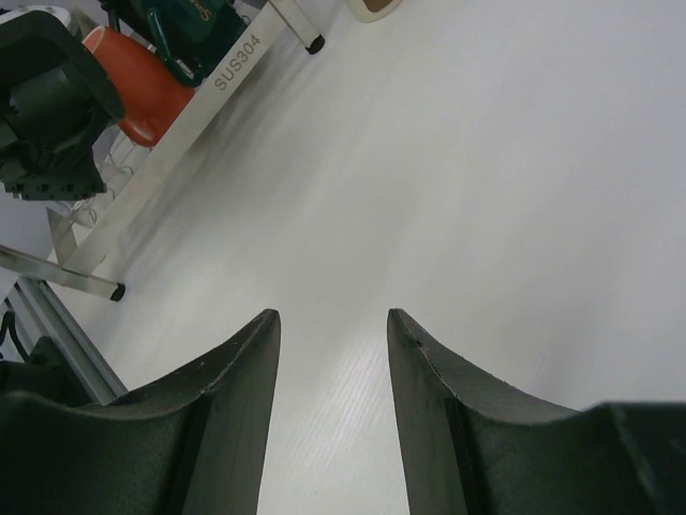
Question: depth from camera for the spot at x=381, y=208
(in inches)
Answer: 13.4 inches or so.

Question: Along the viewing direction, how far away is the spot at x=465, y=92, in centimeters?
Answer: Somewhere near 33.5 centimeters.

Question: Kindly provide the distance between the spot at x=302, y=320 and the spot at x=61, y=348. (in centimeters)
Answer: Looks like 39.1 centimeters.

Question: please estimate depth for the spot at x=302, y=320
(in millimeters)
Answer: About 344 millimeters.

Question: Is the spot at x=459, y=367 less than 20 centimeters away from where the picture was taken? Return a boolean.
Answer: true

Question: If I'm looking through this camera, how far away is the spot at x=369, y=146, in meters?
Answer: Maybe 0.371 meters.

